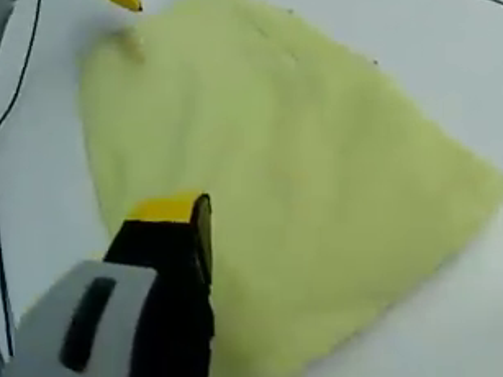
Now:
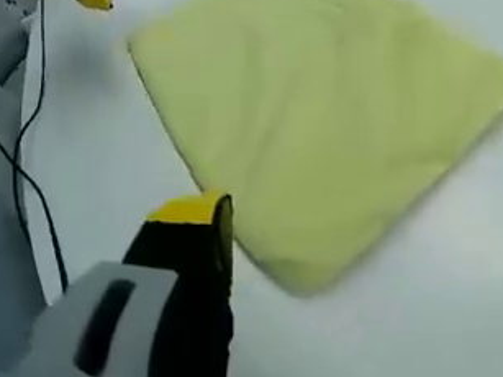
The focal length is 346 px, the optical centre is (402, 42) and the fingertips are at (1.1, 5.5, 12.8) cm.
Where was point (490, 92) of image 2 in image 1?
[462, 201]
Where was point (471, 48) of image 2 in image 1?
[442, 140]
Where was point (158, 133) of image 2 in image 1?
[84, 174]
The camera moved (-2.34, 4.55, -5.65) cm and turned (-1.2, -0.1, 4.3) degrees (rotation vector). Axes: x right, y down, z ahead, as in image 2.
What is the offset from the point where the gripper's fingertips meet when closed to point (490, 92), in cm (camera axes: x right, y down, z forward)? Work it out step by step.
Same point in image 1: (462, 201)
Lens distortion: too large to triangulate
Depth ≈ 21.9 cm
Right of the camera ≈ 5.8 cm
Down from the camera ≈ 3.3 cm
From the fingertips = (right, down, depth) - fingertips = (5.8, 3.3, 21.9) - (1.1, 5.5, 12.8) = (4.7, -2.2, 9.1) cm
Is that point where the fingertips would close? no
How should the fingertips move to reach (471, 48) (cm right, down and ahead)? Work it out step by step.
Same point in image 1: (442, 140)
Lens distortion: small
With the camera's turn undone = (442, 140) rotated by (1.2, 0.1, -4.3) degrees = (449, 129)
Shift in y = 129 - 48 = 81 px
Pixels from centre = 129 - 42 = 87 px
Depth = (focal length · move down - pixels from centre · move ahead) / shift = (346 · 4.55 - 87 · (-5.65)) / 81 = (1574.3 - (-491.55)) / 81 = 2065.85 / 81 = 25.5 cm
Right of the camera = (x - centre x) · depth / focal length = (471 - 402) · 25.5 / 346 = 5.1 cm
Down from the camera = (y - centre y) · depth / focal length = (48 - 42) · 25.5 / 346 = 0.4 cm
From the fingertips = (right, down, depth) - fingertips = (5.1, 0.4, 25.5) - (1.1, 5.5, 12.8) = (4.0, -5.1, 12.7) cm
Is that point where the fingertips would close? no
